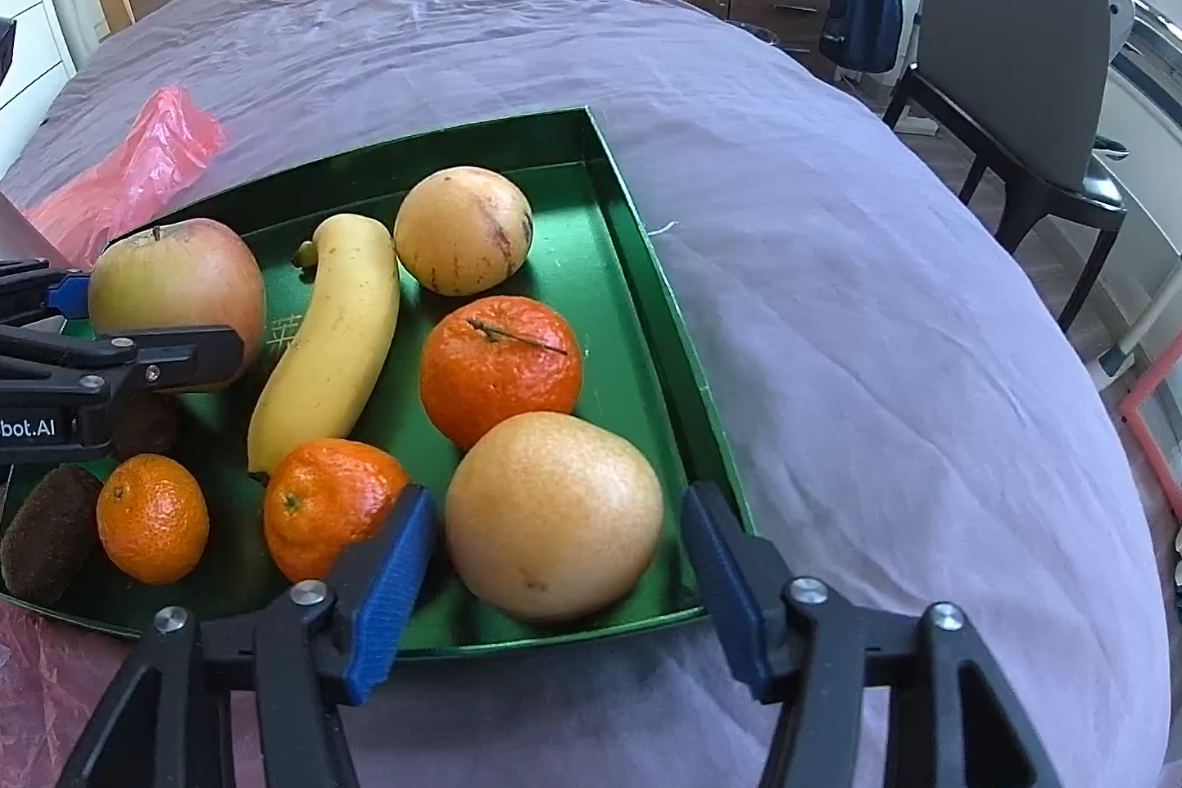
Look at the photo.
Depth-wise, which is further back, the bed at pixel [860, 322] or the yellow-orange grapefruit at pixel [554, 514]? bed
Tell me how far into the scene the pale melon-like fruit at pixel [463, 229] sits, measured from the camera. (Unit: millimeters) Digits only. 167
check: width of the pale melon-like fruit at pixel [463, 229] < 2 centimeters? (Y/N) N.
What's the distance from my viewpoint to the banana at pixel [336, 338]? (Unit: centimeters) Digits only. 15.1
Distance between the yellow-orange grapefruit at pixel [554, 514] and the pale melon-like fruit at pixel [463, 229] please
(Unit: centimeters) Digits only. 10.7
